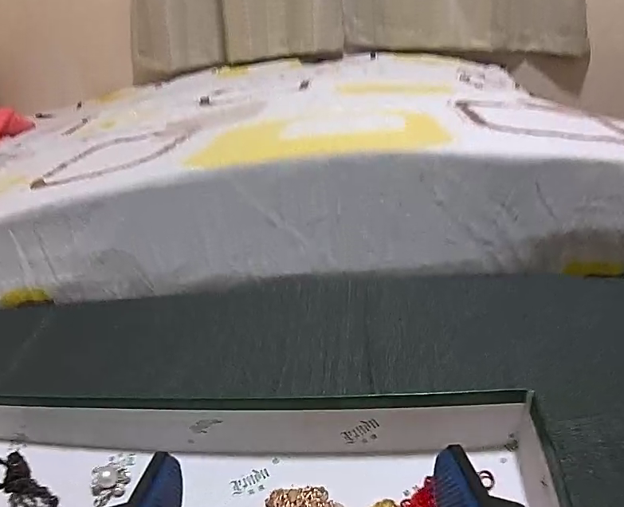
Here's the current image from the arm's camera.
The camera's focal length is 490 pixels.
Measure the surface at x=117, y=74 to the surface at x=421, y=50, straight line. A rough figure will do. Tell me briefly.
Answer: Approximately 1170 millimetres.
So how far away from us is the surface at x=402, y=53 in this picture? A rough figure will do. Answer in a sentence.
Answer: It's about 1623 millimetres away.
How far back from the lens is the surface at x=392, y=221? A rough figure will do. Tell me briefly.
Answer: Somewhere near 406 millimetres.
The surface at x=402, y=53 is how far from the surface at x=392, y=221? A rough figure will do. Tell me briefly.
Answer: Roughly 1424 millimetres in a straight line.
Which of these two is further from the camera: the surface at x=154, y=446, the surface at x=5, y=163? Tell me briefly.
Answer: The surface at x=5, y=163, by depth.
